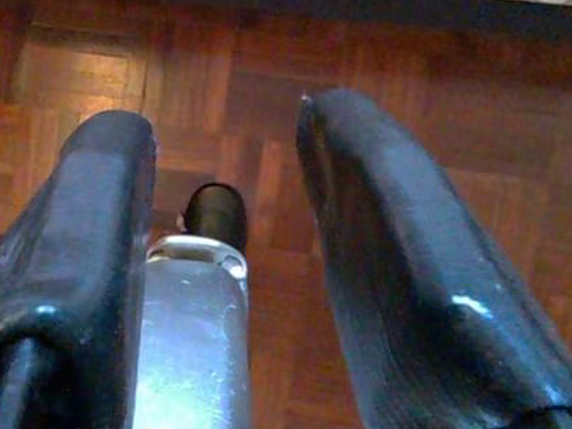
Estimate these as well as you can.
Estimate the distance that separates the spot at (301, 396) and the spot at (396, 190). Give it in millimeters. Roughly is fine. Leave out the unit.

684

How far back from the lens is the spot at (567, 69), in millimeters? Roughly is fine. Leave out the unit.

684

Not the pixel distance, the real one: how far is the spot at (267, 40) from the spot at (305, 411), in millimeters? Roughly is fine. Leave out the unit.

459

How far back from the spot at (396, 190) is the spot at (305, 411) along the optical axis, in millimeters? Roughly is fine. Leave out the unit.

648

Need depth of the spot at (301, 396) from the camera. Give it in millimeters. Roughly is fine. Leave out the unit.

712

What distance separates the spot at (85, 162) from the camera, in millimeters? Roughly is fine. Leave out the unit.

68

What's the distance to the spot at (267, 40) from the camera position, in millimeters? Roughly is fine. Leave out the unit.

657

